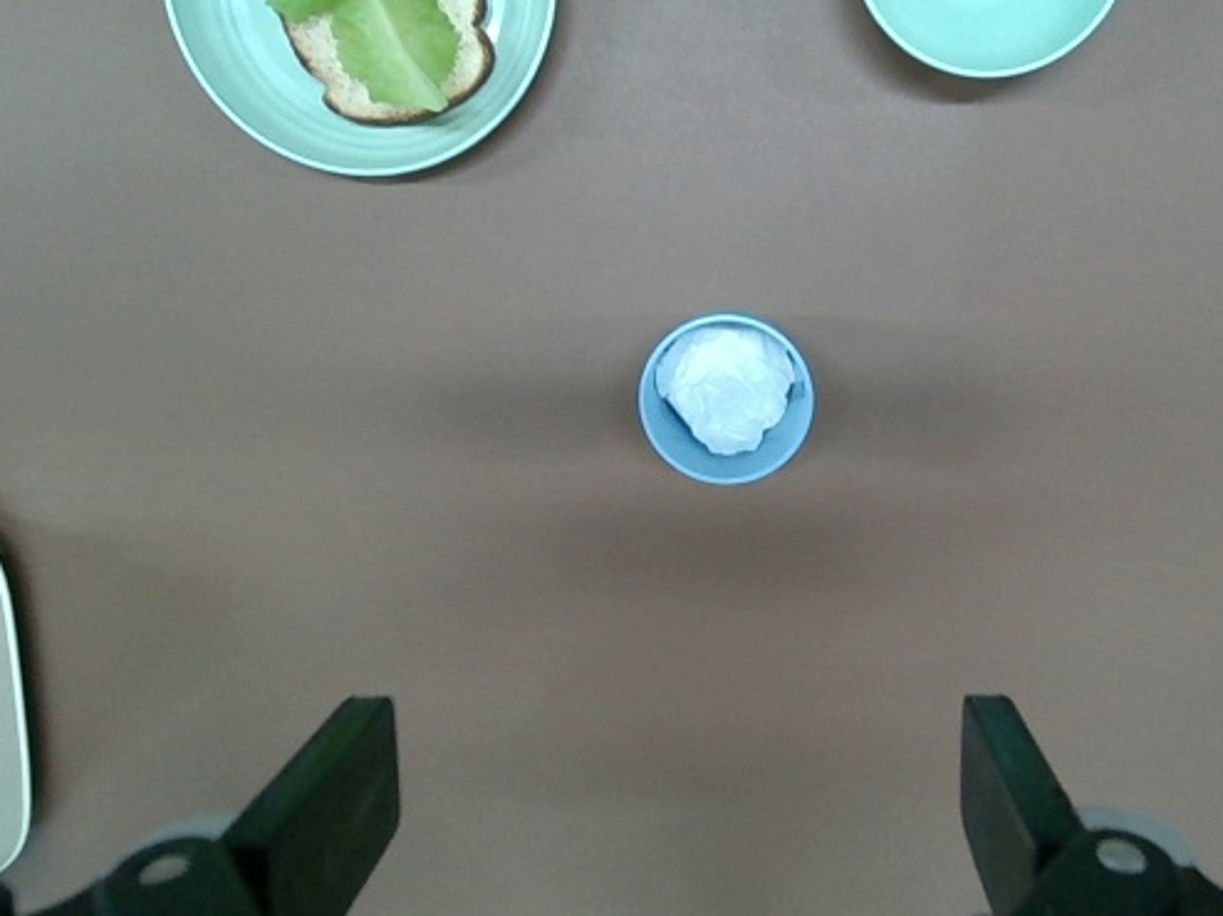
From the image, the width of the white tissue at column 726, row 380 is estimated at 6.4 cm.
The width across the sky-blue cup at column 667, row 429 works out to 9.0 cm.
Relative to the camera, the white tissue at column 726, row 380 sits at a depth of 49.1 cm.
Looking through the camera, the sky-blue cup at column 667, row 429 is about 49.6 cm away.
